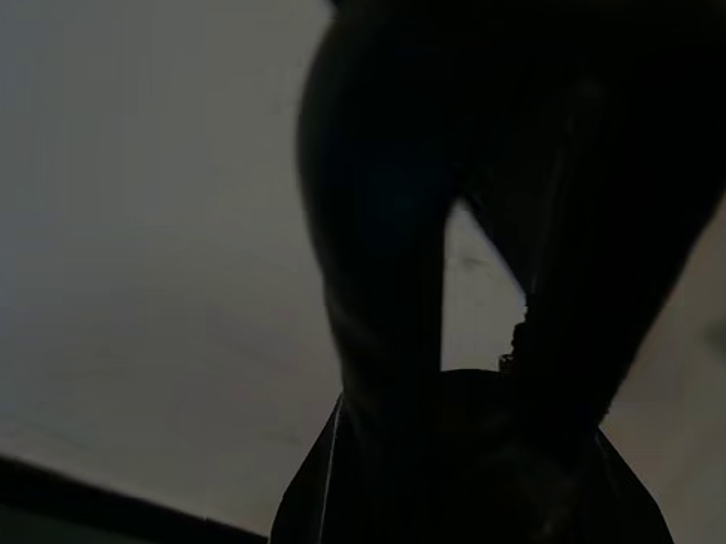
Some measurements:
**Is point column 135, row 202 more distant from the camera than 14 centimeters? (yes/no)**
Yes.

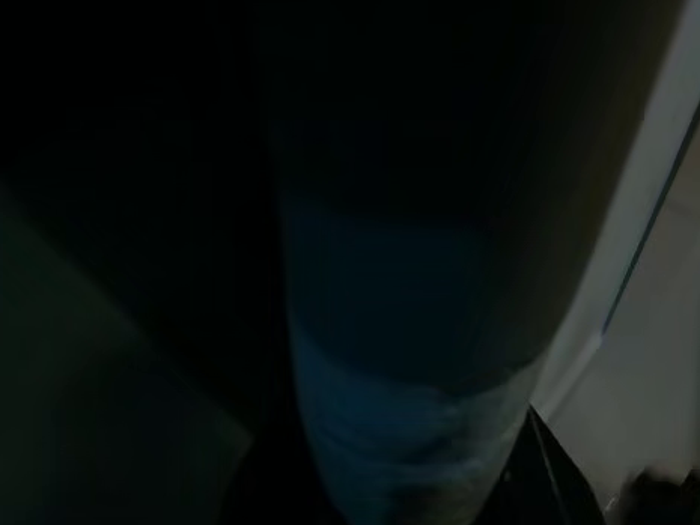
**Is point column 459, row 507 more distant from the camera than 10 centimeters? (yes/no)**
No.

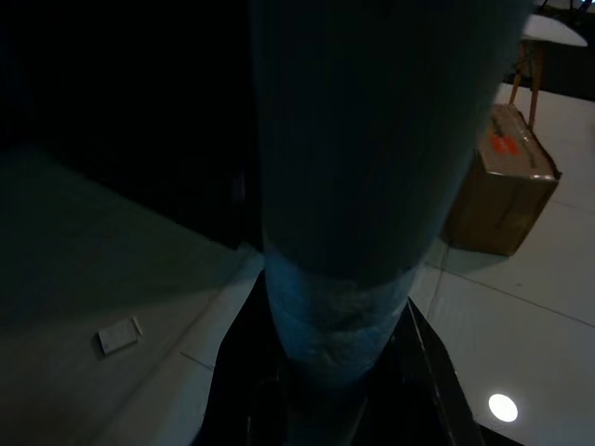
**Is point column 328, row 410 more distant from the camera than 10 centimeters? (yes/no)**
No.

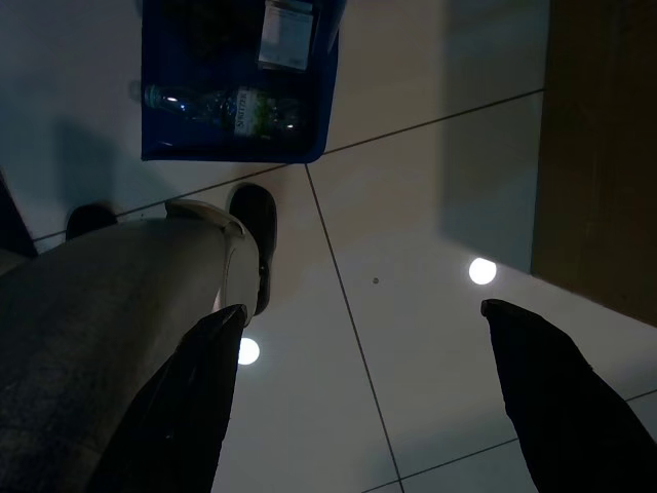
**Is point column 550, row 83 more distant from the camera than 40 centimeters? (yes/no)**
Yes.

